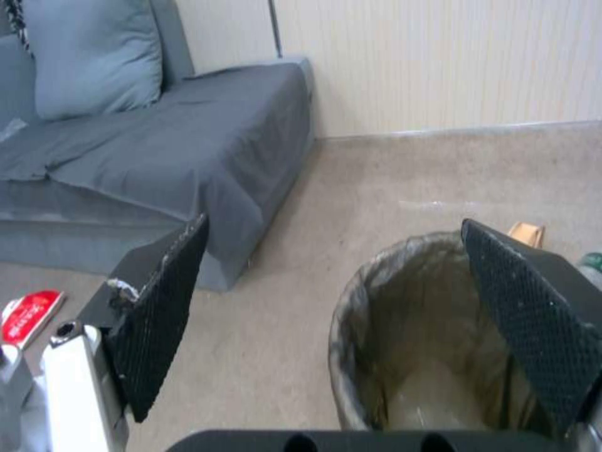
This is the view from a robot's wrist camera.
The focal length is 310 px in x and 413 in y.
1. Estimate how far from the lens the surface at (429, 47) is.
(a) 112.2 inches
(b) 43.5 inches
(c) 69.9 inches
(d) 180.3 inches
(b) 43.5 inches
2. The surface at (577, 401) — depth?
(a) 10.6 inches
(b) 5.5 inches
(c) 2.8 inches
(c) 2.8 inches
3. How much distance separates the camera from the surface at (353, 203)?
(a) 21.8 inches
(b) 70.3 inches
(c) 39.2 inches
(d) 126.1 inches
(c) 39.2 inches
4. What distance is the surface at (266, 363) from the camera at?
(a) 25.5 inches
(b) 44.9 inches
(a) 25.5 inches
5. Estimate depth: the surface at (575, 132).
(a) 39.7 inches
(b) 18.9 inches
(a) 39.7 inches
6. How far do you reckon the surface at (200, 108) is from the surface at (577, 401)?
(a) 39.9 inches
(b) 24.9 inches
(a) 39.9 inches
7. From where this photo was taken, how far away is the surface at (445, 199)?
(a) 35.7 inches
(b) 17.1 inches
(a) 35.7 inches
